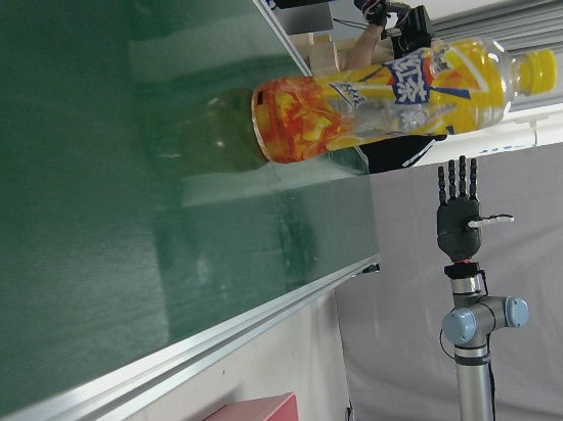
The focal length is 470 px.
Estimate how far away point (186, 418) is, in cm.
59.1
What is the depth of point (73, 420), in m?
0.150
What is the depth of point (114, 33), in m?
0.198
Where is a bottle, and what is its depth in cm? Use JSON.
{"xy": [455, 87], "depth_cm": 34.6}
